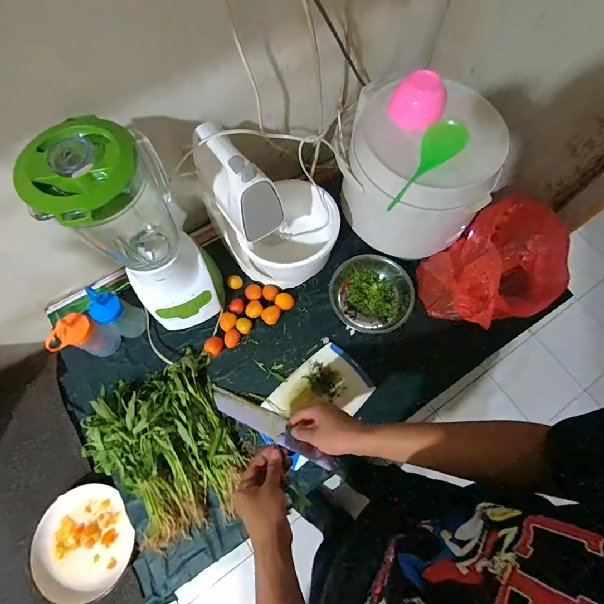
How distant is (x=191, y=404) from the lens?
650 mm

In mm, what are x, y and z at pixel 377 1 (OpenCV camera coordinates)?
(145, -572, 634)

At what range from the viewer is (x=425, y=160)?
1.843 feet

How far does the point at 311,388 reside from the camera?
684mm

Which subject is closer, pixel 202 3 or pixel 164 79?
pixel 202 3

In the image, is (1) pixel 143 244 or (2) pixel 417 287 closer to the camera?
(1) pixel 143 244

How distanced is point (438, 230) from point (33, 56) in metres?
0.767

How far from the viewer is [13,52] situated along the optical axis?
1.789ft

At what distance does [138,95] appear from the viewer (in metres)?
0.621

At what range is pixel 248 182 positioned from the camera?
0.508 metres

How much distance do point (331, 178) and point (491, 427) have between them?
58.7cm

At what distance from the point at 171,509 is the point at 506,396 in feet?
4.605

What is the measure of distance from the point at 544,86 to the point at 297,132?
541mm

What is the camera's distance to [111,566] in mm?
625

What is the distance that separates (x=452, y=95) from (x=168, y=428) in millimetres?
837

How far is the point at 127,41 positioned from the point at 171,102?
0.341 feet

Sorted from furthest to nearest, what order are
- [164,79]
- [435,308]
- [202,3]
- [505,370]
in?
[505,370], [435,308], [164,79], [202,3]

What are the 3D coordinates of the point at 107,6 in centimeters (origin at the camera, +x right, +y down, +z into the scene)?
(-30.8, -47.0, 53.7)

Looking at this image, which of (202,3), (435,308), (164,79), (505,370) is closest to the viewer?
(202,3)

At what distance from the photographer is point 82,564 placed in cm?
62.1

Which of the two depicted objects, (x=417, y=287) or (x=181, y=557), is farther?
(x=417, y=287)

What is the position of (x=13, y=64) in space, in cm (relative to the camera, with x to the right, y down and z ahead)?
(-47.5, -39.1, 55.7)

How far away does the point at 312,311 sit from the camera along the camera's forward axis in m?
0.755
